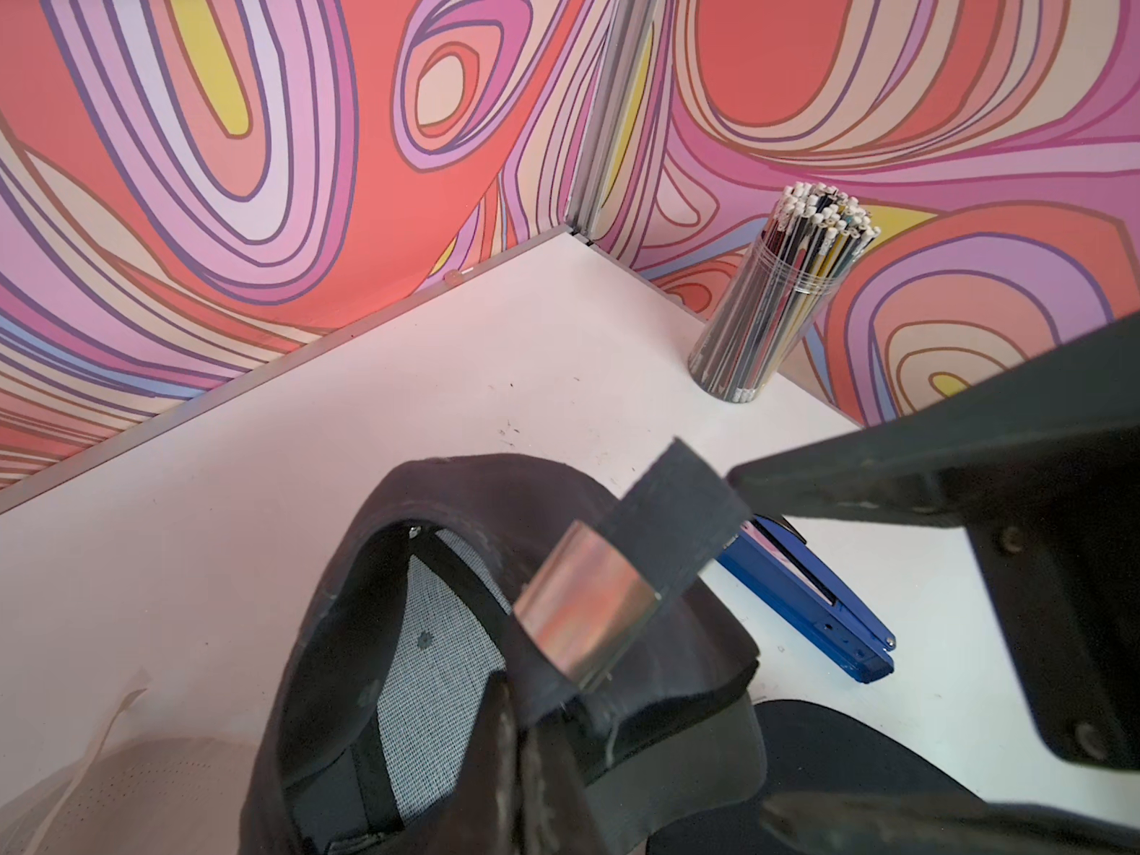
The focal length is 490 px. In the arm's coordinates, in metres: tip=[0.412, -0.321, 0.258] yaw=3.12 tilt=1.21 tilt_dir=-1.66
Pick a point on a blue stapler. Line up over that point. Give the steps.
Blue stapler: pixel (770, 561)
Where the gripper would land: (439, 827)
Gap right in the image ≈ 0.241 m
Gap up in the image ≈ 0.153 m
Image right, in the arm's axes = (cos(yaw), sin(yaw)) = (cos(3.12), sin(3.12)) = (-1.000, 0.022)
Image up, in the arm's axes = (-sin(yaw), cos(yaw)) = (-0.022, -1.000)
Move = gap right × image right + gap up × image up = 0.241 × (-1.000, 0.022) + 0.153 × (-0.022, -1.000) = (-0.244, -0.148) m
Target = tip + move = (0.412, -0.321) + (-0.244, -0.148) = (0.168, -0.469) m
Distance to move = √((-0.244)² + (-0.148)²) = 0.285 m
Lined up already (within 0.02 m)? 0.285 ≥ 0.02, so no
